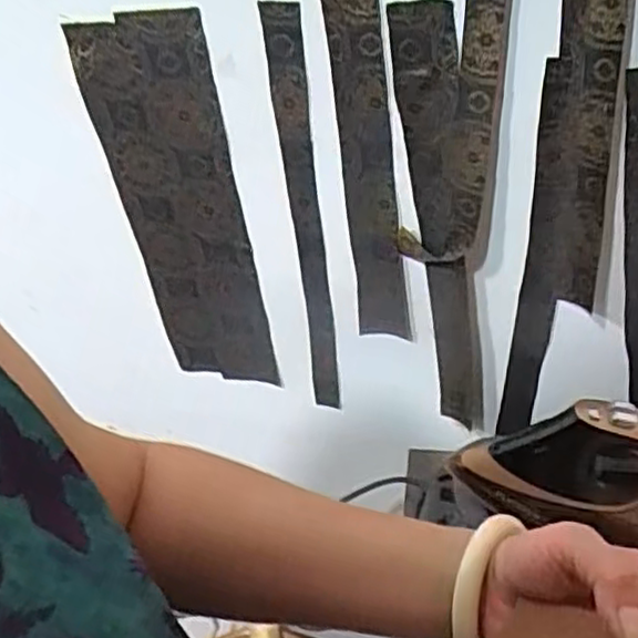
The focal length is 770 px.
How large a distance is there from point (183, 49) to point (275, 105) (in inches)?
3.28

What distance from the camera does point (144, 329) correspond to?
0.82 meters

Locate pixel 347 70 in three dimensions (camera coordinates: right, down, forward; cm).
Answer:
(2.2, -19.0, 58.6)

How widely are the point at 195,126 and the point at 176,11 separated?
0.10m

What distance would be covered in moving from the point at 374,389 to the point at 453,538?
0.40m

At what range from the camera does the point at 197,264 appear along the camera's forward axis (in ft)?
2.46

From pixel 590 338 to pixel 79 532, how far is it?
562 millimetres

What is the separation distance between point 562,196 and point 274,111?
243 millimetres

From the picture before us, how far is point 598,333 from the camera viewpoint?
702mm

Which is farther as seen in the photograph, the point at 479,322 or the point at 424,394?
the point at 424,394

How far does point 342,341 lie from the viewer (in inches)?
30.72

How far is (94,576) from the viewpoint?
25.2 cm

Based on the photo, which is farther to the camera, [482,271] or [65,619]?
[482,271]

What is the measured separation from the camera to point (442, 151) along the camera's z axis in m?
0.61

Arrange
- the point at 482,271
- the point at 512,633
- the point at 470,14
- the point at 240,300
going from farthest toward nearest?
1. the point at 240,300
2. the point at 482,271
3. the point at 470,14
4. the point at 512,633

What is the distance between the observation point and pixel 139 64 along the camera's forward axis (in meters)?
0.62

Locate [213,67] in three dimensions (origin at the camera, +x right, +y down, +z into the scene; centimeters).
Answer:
(-8.4, -20.0, 60.9)

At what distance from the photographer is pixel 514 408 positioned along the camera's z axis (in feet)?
2.63

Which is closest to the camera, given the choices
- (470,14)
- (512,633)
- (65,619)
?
(65,619)

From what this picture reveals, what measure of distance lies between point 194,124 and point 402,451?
1.389ft

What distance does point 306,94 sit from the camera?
1.980 ft

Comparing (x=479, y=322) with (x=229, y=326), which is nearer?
(x=479, y=322)

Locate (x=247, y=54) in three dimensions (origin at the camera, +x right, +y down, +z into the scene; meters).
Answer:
(-0.055, -0.205, 0.595)
